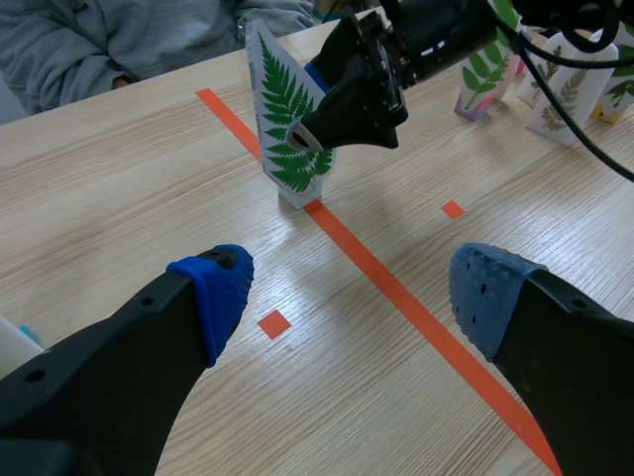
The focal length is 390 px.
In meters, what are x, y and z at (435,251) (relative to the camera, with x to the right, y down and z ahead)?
(0.109, 0.005, 0.371)

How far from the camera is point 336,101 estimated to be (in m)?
0.264

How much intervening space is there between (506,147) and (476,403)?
0.316 metres

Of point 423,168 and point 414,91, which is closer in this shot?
point 423,168

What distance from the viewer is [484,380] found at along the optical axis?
30.1 cm

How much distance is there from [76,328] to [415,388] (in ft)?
0.890

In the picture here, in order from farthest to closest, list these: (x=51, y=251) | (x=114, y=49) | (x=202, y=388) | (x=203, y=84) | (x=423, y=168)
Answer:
(x=114, y=49) > (x=203, y=84) > (x=423, y=168) > (x=51, y=251) > (x=202, y=388)

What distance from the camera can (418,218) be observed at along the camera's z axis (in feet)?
1.295

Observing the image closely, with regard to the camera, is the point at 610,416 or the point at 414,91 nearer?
the point at 610,416

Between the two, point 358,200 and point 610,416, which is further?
point 358,200

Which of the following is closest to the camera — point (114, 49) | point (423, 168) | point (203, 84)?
point (423, 168)

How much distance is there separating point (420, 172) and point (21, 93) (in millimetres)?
718

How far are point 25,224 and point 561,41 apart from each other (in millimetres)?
602

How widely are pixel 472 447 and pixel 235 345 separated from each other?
0.189 m

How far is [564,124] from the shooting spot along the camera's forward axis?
0.460 metres

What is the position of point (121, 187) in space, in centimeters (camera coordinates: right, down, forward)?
(-20.6, -6.1, 39.9)

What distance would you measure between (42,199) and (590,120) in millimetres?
656

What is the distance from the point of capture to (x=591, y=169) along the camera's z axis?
45.3cm

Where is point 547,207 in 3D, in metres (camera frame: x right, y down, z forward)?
(0.242, -0.042, 0.413)

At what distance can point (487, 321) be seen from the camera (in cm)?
11.1

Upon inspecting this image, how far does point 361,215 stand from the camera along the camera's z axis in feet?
1.288

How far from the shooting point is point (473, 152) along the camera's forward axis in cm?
46.0

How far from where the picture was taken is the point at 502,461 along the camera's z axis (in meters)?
0.268
